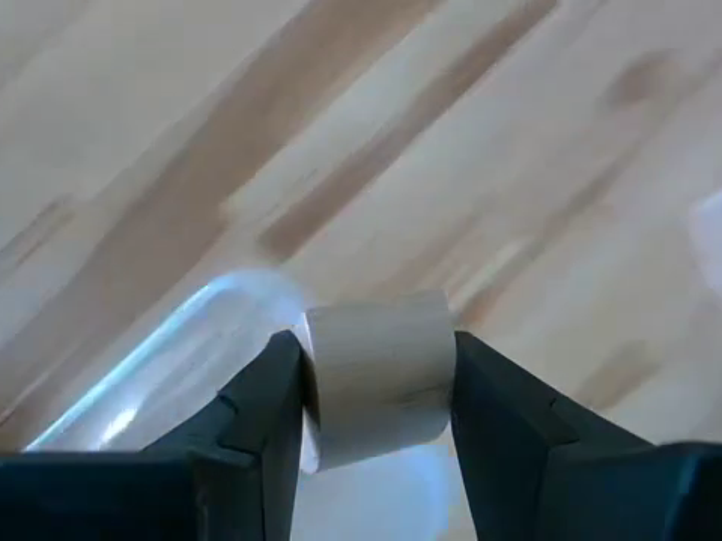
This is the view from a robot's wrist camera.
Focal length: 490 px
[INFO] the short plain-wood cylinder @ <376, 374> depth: 9.3 centimetres.
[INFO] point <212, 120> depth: 23.9 centimetres.
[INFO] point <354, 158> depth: 25.9 centimetres.
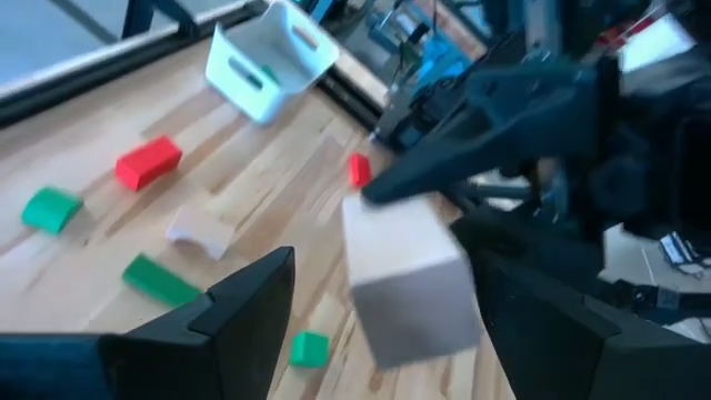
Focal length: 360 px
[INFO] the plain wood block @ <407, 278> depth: 8.9 centimetres.
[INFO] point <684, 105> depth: 12.7 centimetres.
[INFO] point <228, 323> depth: 6.3 centimetres.
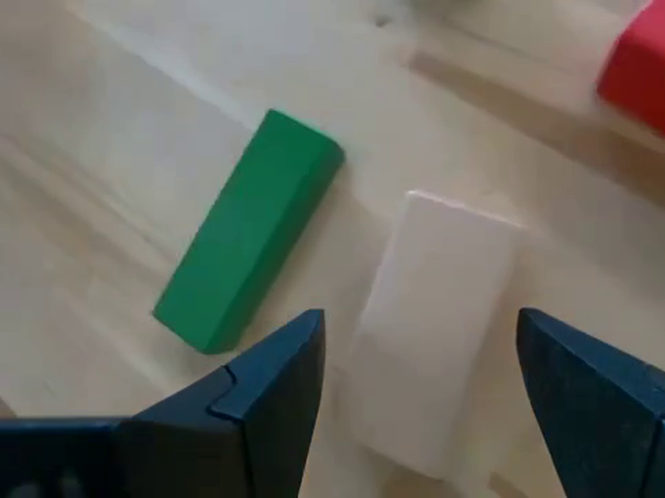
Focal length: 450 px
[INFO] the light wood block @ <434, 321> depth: 10.3 centimetres.
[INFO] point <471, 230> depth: 10.2 centimetres.
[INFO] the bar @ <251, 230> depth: 14.1 centimetres.
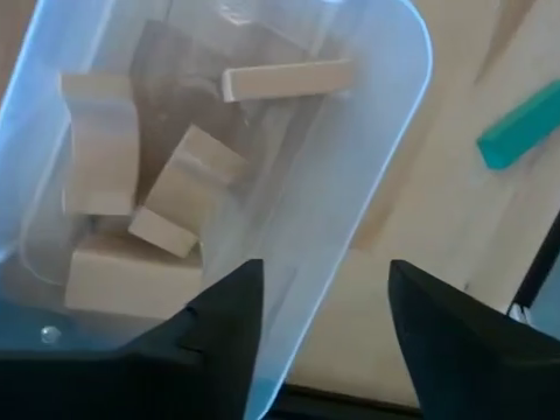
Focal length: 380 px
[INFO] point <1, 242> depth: 18.5 centimetres.
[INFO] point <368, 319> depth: 26.8 centimetres.
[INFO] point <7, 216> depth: 18.9 centimetres.
